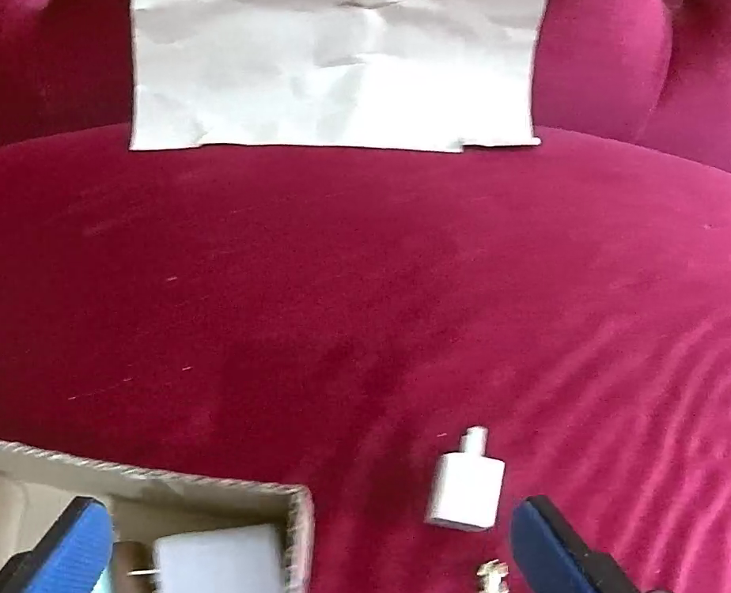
Is the distance from the camera to point column 129, row 547 smaller than the distance from the camera to point column 271, row 312? Reply YES or NO.
YES
How far apart are point column 549, row 160 and point column 271, row 312 in real space, point to point? No need to be exact. Tell me briefly.
About 24 cm, straight-line.
How far is point column 438, row 74 from me, looking through this camera? No need to be exact. Tell me briefly.
Looks like 34 cm.
Less than 14 cm between the lens and point column 549, row 160? Reply YES or NO.
NO
Tell me the distance from the camera to point column 117, row 529. No need to be exact. Tell me briefly.
19 cm, roughly.
